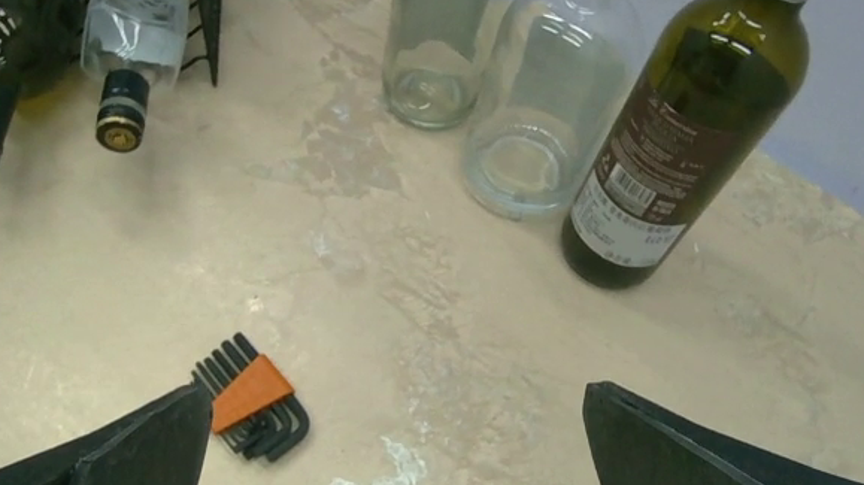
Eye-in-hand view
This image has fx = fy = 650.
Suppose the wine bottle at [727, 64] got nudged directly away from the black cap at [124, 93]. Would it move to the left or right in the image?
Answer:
right
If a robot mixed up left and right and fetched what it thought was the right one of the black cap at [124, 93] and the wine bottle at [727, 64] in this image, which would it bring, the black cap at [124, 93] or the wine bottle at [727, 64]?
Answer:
the black cap
